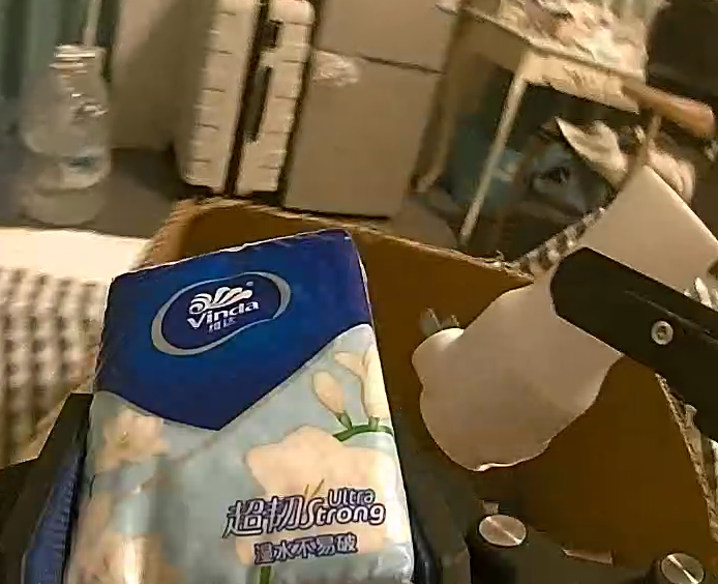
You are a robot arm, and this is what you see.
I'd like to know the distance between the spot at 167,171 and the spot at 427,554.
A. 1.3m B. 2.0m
B

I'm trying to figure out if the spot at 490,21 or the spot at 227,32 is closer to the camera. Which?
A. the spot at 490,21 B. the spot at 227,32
B

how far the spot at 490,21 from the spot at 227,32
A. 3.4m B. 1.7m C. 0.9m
C

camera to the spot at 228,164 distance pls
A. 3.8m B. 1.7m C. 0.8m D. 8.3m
B

